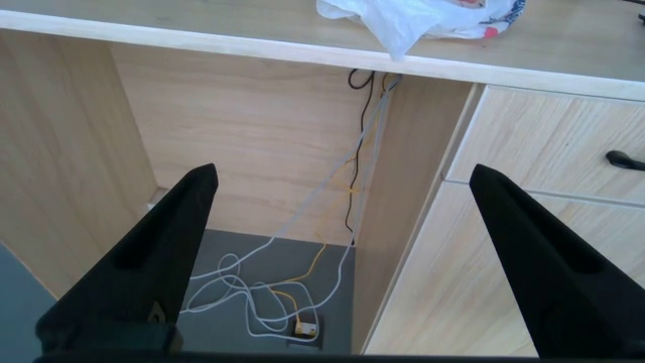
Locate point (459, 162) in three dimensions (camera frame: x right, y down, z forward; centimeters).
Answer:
(16.5, -3.0, 41.8)

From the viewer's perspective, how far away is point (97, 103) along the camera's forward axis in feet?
2.82

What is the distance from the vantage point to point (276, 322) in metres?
1.11

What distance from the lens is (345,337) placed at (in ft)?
3.60

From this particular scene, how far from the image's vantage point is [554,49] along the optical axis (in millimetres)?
381

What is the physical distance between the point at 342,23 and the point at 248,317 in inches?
39.49

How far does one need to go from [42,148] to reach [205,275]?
25.54 inches

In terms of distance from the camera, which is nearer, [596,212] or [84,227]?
[596,212]

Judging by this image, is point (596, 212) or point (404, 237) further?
point (404, 237)

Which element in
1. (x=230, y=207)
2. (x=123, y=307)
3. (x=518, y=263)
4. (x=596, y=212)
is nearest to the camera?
(x=123, y=307)

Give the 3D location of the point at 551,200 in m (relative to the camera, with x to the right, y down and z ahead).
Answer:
(0.299, 0.017, 0.448)

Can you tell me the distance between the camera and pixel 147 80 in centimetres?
92.7

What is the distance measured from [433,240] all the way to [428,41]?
295 millimetres

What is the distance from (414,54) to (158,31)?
256 mm

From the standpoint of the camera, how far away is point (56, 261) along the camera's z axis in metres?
0.81

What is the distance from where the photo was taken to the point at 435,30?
0.35m

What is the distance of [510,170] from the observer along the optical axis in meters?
0.42

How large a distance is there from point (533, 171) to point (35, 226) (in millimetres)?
955

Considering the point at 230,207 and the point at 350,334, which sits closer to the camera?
the point at 350,334

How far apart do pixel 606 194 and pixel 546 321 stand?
18.00 inches

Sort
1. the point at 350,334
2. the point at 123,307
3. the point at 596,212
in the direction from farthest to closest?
the point at 350,334 → the point at 596,212 → the point at 123,307

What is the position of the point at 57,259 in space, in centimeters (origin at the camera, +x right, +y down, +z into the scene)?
(-64.6, 17.5, 81.0)

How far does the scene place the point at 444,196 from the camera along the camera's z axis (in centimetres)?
45.8
